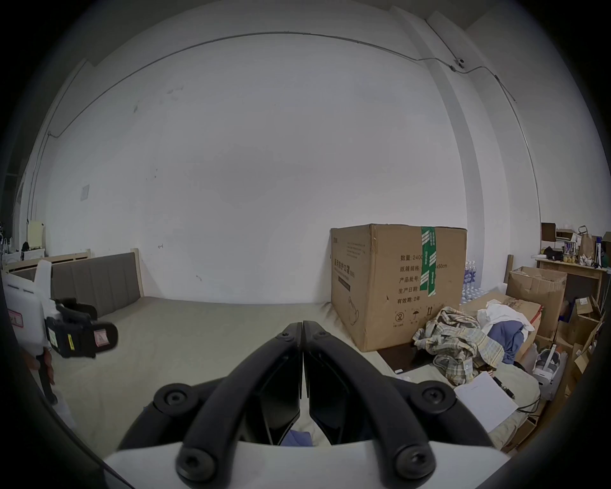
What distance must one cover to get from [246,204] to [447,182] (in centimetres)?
170.7

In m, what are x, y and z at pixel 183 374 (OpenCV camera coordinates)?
(-0.410, 0.434, 0.410)

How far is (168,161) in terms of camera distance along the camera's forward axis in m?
1.041

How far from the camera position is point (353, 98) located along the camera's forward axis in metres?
1.127

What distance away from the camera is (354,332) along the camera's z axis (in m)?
0.718

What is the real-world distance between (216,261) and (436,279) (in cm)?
125.6

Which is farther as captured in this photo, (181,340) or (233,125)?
(233,125)

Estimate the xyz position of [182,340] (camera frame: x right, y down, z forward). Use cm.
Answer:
(-54.8, 42.4, 61.3)

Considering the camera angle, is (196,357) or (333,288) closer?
(196,357)

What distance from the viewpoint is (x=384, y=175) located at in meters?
1.191

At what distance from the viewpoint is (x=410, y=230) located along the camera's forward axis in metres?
0.596

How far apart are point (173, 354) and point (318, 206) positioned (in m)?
1.128

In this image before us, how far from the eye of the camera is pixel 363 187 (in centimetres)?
118.5

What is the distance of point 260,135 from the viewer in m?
1.098

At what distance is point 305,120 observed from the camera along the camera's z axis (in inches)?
43.91

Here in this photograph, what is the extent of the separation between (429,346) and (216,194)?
4.609 ft

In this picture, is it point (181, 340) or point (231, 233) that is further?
point (231, 233)

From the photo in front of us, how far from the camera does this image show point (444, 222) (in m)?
1.271

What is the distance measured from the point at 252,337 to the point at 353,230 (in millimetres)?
657

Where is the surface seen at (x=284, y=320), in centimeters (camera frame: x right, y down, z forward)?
(-11.6, 40.6, 92.1)

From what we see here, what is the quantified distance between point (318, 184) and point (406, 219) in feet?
2.332

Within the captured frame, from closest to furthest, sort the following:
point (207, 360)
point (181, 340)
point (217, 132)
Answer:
point (207, 360)
point (181, 340)
point (217, 132)

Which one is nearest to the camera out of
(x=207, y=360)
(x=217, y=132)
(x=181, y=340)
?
(x=207, y=360)
